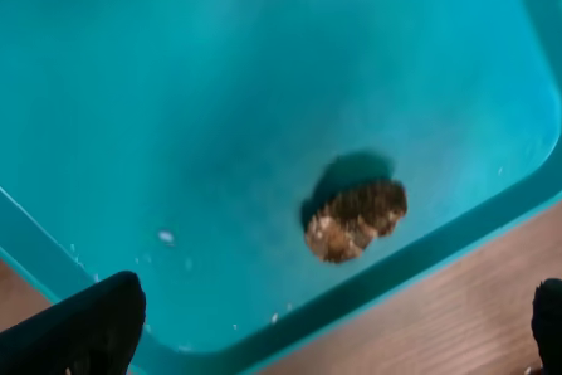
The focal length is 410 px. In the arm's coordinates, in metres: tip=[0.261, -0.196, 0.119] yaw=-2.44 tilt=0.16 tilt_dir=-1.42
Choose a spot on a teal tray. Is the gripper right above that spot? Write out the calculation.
Teal tray: at (204, 68)
Going straight down, the gripper lands at: (320, 138)
Error right in the image ≈ -0.056 m
Error up in the image ≈ 0.036 m
Image right, in the arm's axes = (cos(yaw), sin(yaw)) = (cos(-2.44), sin(-2.44)) = (-0.764, -0.645)
Image up, in the arm's axes = (-sin(yaw), cos(yaw)) = (0.645, -0.764)
Move = error right × image right + error up × image up = -0.056 × (-0.764, -0.645) + 0.036 × (0.645, -0.764) = (0.066, 0.009) m
Target = tip + move = (0.261, -0.196) + (0.066, 0.009) = (0.327, -0.187) m
Distance to move = √(0.066² + 0.009²) = 0.067 m
Lined up (within 0.02 m)? 0.067 ≥ 0.02, so no
